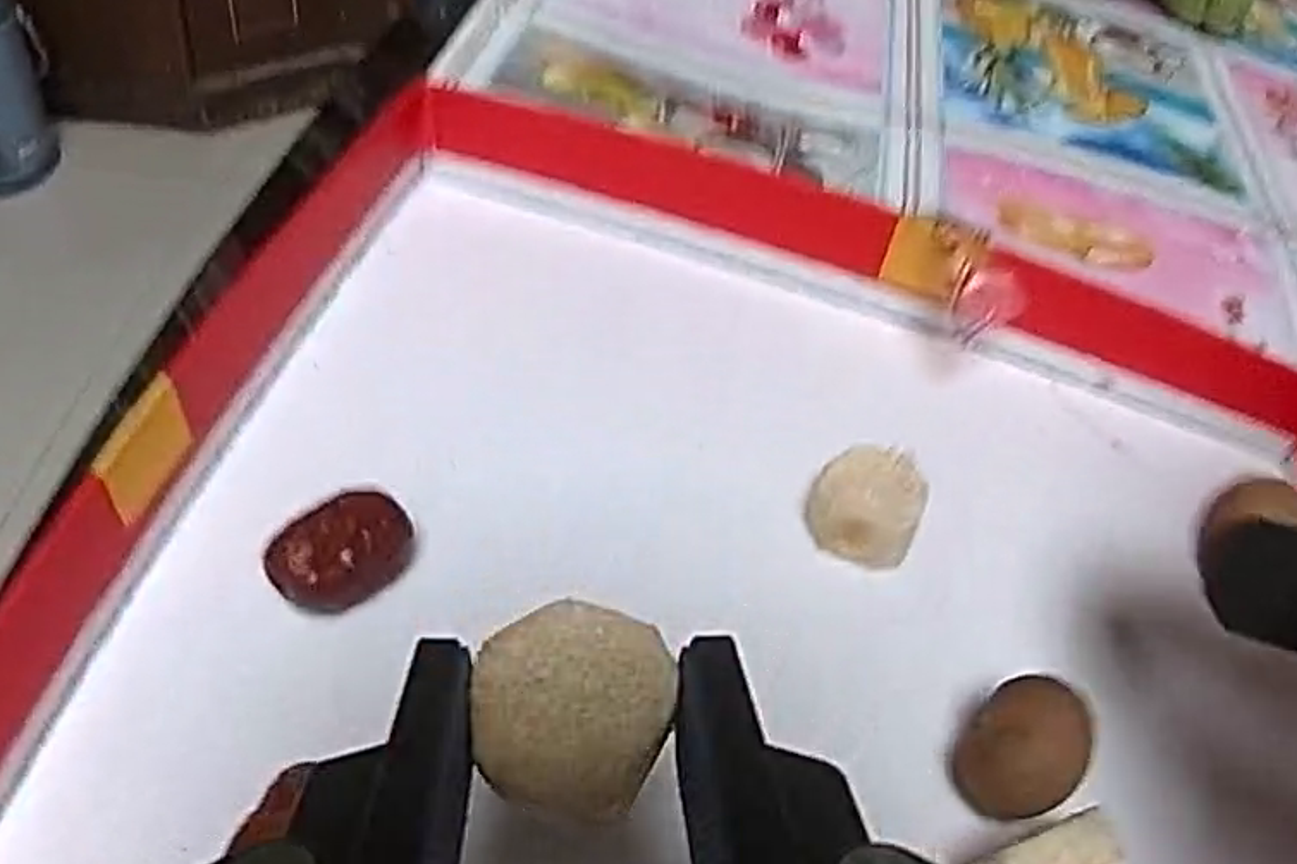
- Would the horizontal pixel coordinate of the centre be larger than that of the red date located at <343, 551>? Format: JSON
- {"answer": "yes"}
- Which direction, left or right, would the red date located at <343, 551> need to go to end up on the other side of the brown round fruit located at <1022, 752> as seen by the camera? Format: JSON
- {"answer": "right"}
